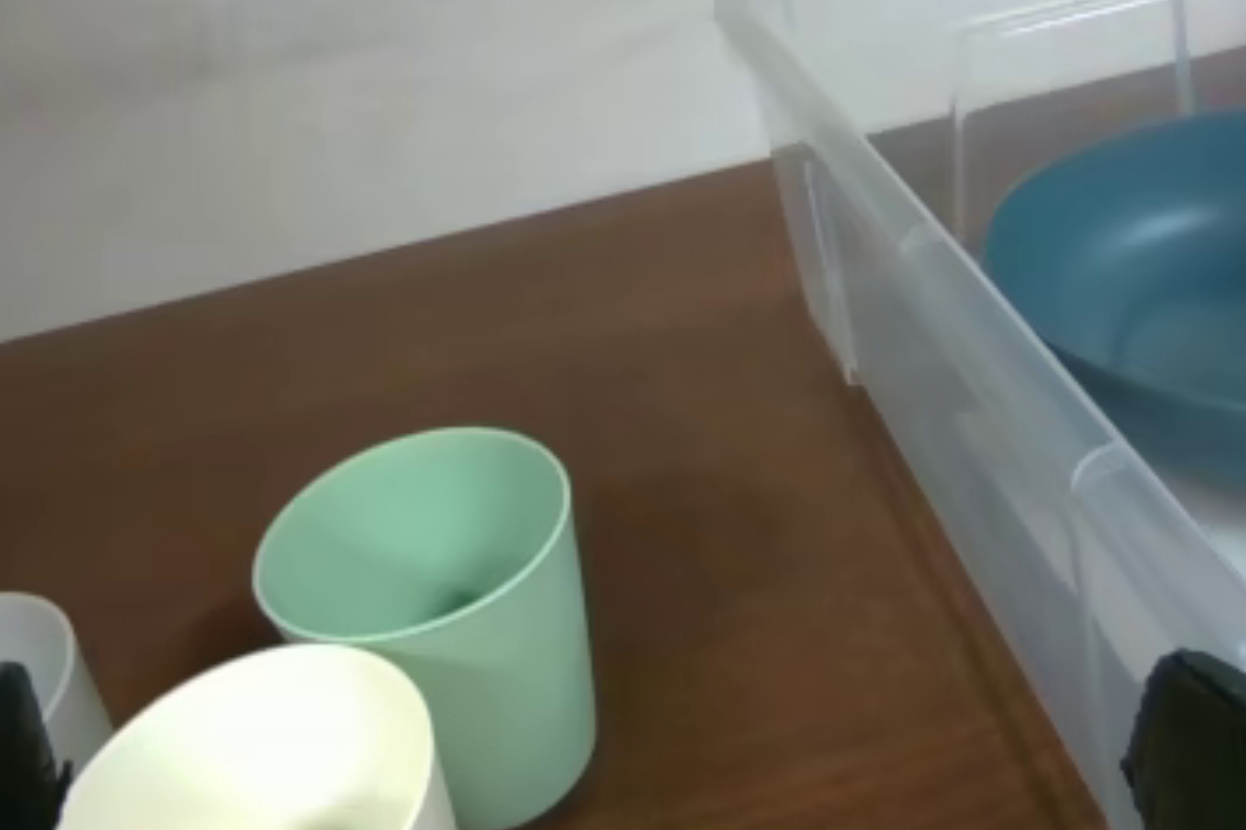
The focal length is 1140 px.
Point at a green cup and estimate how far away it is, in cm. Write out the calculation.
Pixel: (418, 548)
Opposite edges: (344, 463), (594, 737)
Apparent span = sqrt((594 - 344)**2 + (737 - 463)**2) = 371 px
True span ~ 9.8 cm
Depth = focal length * true span / apparent span = 1140 * 9.8 / 371 = 30.1 cm
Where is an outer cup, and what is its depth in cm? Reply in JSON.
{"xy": [257, 828], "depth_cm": 25.5}
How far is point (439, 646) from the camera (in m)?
0.248
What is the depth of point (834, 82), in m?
0.452
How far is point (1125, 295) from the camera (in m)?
0.424
